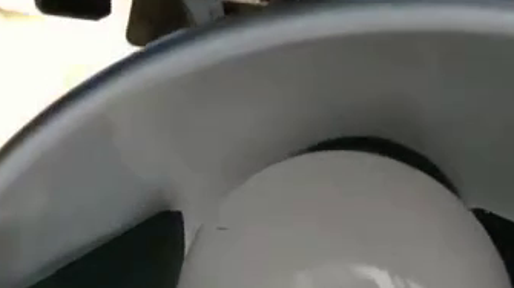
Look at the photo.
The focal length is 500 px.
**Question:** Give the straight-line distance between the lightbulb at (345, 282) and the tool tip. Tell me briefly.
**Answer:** From the fingertips, the distance to the lightbulb at (345, 282) comes to 0.037 metres.

